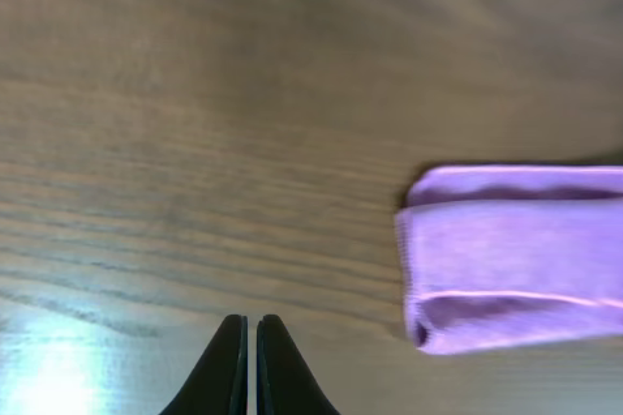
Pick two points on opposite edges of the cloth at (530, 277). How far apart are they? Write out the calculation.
True size ≈ 12.6 cm
Edges: (530, 166), (530, 343)
Size in the image = 343 - 166 = 177 px
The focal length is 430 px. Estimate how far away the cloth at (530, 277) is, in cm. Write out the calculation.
Depth = focal length · true size / size in the image = 430 · 12.6 / 177 = 30.6 cm
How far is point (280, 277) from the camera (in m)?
0.27
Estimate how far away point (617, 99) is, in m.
0.32
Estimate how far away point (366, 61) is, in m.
0.28
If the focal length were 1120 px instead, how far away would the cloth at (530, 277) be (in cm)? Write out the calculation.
Depth = focal length · true size / size in the image = 1120 · 12.6 / 177 = 79.7 cm
